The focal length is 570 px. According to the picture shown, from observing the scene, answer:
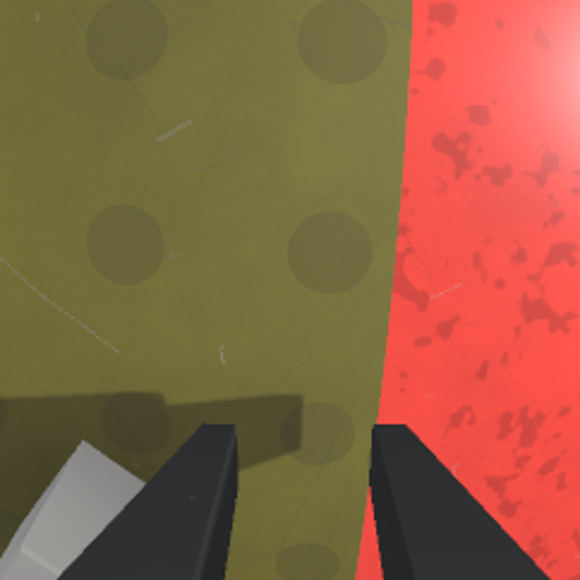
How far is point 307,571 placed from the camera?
0.537 ft

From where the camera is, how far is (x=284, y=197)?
12.9 cm

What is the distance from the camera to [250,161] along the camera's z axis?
127 millimetres

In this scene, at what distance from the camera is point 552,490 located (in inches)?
6.10

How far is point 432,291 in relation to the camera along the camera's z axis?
136mm

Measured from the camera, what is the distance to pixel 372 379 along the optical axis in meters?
0.143

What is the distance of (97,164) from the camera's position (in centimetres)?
12.8

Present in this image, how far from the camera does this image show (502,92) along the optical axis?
122 millimetres

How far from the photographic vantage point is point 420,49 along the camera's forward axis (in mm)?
119
